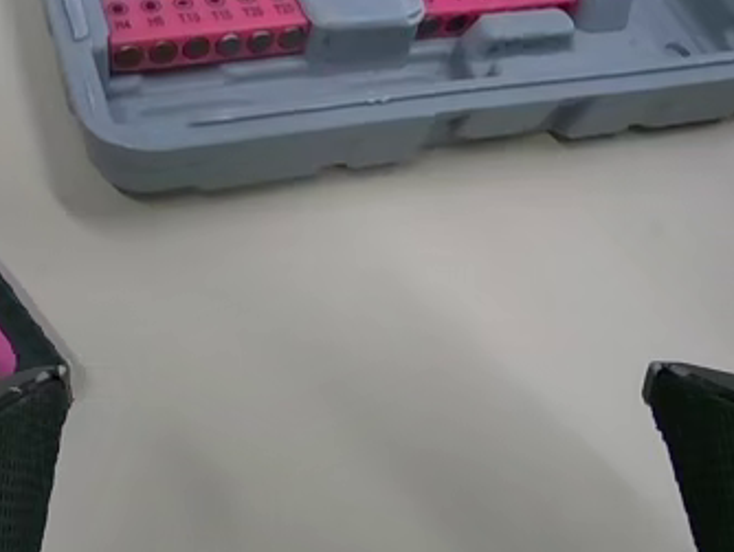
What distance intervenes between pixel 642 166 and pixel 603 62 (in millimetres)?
30

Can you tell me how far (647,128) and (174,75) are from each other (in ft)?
0.42

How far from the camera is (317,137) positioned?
0.627 feet

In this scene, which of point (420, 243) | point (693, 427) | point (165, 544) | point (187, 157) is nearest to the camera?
point (693, 427)

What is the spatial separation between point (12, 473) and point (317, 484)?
8.9cm

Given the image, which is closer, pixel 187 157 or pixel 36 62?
pixel 187 157

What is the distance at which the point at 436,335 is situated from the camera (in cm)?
18.7

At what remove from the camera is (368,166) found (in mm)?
207

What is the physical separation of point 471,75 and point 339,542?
4.89 inches

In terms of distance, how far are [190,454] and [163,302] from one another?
3.4 centimetres

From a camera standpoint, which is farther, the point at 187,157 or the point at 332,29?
the point at 332,29

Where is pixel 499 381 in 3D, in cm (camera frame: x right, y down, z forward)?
(2.7, 2.2, 18.3)

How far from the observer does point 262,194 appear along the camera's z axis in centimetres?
19.9

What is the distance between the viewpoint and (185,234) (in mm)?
189

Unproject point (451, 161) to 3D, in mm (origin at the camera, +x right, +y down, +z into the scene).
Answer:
(20, -28, 219)

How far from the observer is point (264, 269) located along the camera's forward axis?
0.19 metres

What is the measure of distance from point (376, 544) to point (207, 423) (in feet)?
0.13

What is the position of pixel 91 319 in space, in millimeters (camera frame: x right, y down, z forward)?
(-56, 9, 172)

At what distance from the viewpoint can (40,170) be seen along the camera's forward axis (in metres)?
0.19

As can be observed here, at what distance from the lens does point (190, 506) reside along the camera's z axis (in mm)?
156

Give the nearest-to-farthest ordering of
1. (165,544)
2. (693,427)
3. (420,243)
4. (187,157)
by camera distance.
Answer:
(693,427), (165,544), (187,157), (420,243)

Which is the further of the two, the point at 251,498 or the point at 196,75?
the point at 196,75

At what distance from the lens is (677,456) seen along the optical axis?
0.10 m
